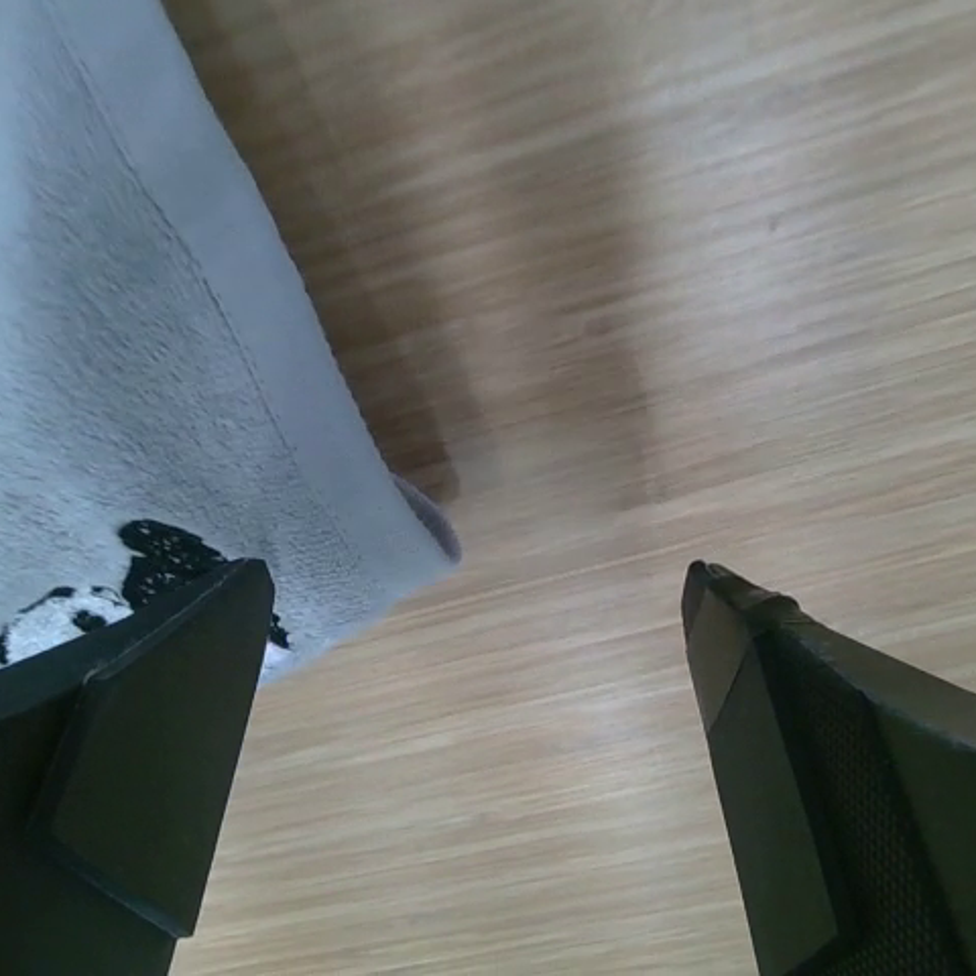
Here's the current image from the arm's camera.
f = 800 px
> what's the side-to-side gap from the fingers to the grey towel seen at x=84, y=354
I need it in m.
Left: 0.068 m.
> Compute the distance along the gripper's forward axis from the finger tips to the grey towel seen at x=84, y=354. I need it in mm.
25 mm.
